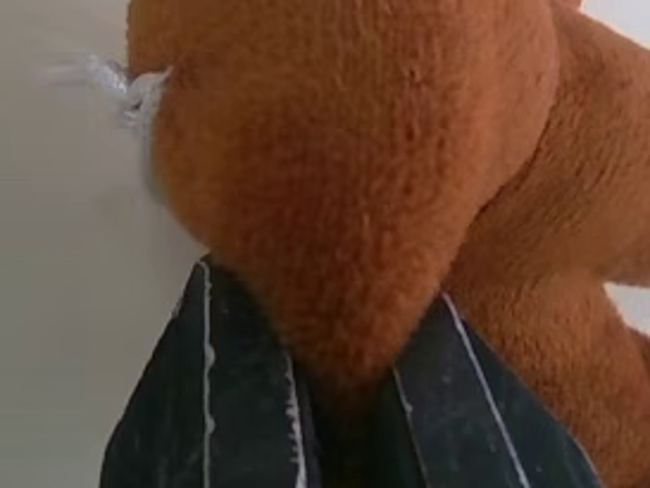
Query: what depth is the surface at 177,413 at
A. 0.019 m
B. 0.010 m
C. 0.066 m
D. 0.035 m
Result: C
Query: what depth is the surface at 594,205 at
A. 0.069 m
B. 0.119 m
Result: B
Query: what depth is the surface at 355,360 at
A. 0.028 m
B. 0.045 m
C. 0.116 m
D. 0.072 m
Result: D
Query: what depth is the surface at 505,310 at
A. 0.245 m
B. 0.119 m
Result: B
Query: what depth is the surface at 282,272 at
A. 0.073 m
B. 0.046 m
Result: A
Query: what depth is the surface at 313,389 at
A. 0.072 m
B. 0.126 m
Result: A
